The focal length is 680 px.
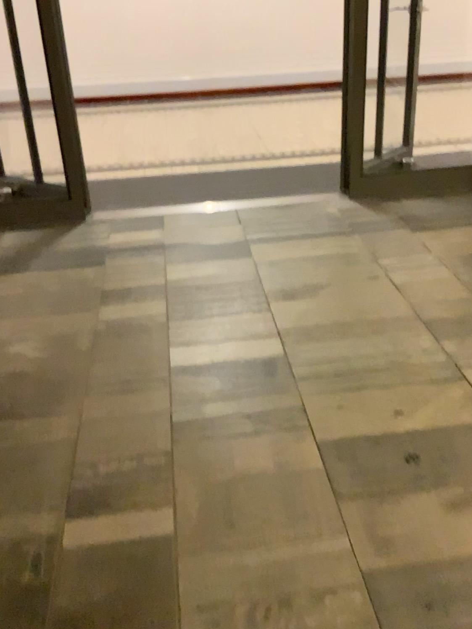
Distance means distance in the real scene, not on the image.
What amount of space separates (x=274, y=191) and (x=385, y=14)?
145 centimetres

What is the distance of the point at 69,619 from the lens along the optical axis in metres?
1.65

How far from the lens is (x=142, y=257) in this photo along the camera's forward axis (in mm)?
3611

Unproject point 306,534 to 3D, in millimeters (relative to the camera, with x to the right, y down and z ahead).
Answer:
(188, 588, 1833)

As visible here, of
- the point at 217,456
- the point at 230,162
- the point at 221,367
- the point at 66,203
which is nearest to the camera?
the point at 217,456

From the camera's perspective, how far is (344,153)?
14.2ft

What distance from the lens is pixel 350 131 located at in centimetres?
431

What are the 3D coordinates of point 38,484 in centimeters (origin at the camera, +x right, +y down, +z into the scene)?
(-59, 51, 207)

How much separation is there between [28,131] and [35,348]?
6.23 feet

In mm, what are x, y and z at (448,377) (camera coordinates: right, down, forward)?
(775, 229, 2462)

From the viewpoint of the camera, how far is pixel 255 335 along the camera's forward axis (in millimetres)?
2810

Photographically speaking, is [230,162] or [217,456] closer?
[217,456]

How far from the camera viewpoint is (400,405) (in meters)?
2.33

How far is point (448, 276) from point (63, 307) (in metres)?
1.82

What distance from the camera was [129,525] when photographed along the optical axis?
74.8 inches

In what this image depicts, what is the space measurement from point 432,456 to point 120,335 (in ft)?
4.53

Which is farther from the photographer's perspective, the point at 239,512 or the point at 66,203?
the point at 66,203

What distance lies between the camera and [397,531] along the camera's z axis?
1831 millimetres

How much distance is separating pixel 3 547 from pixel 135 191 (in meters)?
3.03

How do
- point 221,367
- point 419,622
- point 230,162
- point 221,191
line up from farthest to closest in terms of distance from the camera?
point 230,162
point 221,191
point 221,367
point 419,622

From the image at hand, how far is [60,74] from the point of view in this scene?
3839 millimetres

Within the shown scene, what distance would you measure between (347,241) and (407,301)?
759 millimetres

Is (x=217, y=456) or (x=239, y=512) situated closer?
(x=239, y=512)
